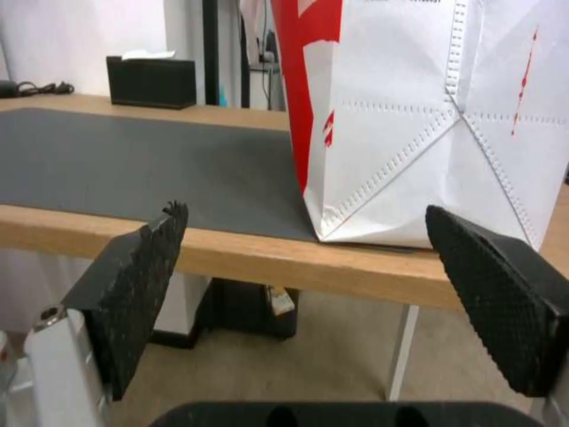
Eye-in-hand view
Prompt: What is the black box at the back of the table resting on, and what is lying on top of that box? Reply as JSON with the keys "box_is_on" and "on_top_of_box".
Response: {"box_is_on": "table", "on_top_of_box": "something white"}

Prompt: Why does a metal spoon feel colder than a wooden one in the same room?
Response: Metal conducts heat away from your hand faster than wood does, so it feels colder even at the same temperature.

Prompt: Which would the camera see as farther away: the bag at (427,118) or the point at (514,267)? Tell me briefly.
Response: The bag at (427,118) is more distant.

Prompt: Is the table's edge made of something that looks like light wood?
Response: Yes, the table has a light wood-coloured edge.

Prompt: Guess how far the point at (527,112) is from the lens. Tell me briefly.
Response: About 24.3 cm.

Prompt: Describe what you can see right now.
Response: Between my two black gripper fingers I see a wooden table with a dark grey mat and a large white and red bag on it, a black box further back, and a bare floor below.

